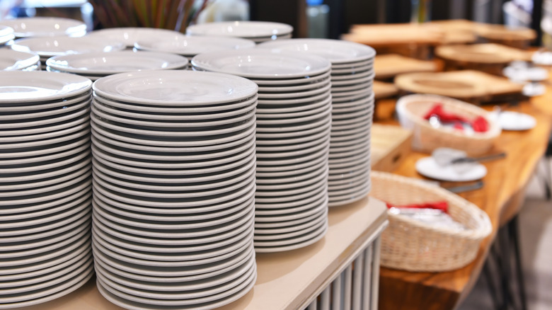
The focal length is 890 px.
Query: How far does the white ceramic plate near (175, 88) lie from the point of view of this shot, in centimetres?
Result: It's 143.2 centimetres away.
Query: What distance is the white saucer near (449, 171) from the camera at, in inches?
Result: Estimated at 104.1 inches.
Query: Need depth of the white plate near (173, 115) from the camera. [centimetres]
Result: The camera is 132.2 centimetres from the white plate near (173, 115).
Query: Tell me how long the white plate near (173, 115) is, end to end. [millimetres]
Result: Around 239 millimetres, longest side.
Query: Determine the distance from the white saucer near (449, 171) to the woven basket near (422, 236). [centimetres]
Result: Around 68.8 centimetres, point to point.
